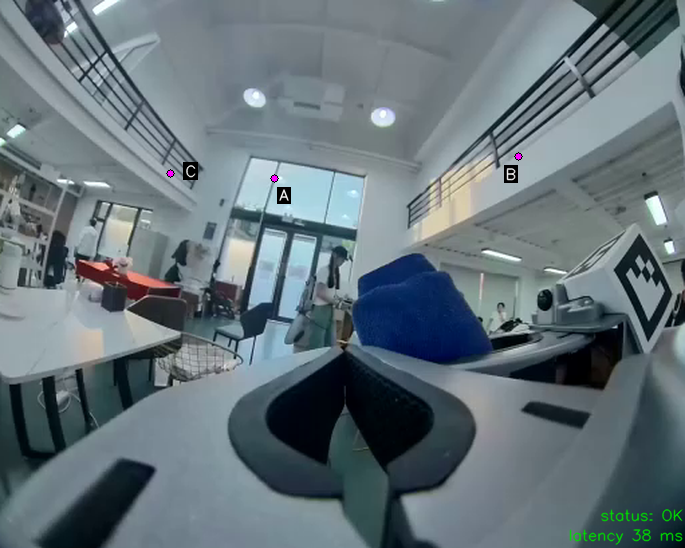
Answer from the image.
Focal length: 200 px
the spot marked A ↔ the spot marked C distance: 2.67 meters
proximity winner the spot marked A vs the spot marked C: the spot marked C
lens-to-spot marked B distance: 1.64 meters
